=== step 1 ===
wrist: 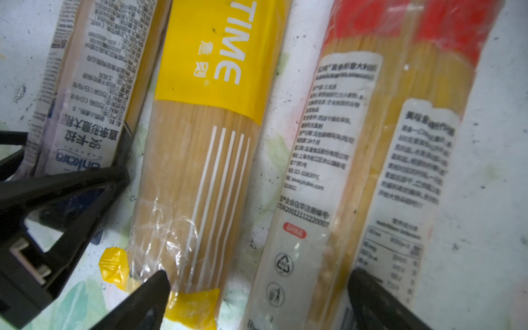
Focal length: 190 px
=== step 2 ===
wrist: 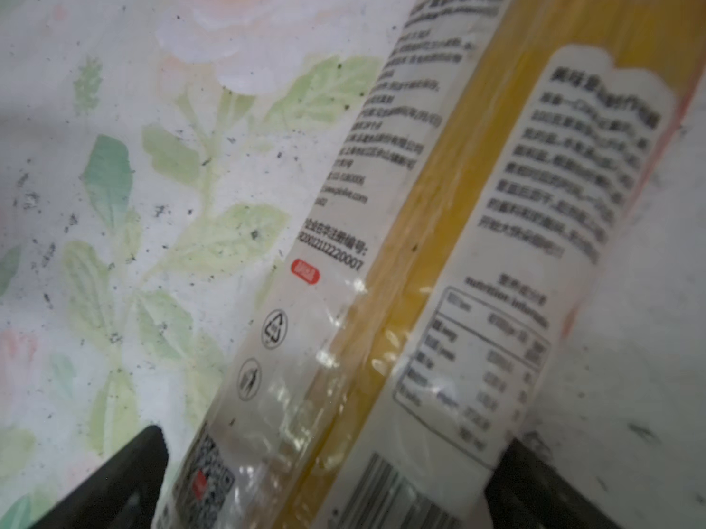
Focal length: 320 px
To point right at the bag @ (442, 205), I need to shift 3.4 cm right and 6.1 cm up.
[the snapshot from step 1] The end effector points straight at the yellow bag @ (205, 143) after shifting 3.0 cm left and 5.4 cm up.
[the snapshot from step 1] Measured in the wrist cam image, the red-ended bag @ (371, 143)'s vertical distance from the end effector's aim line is 5.9 cm up.
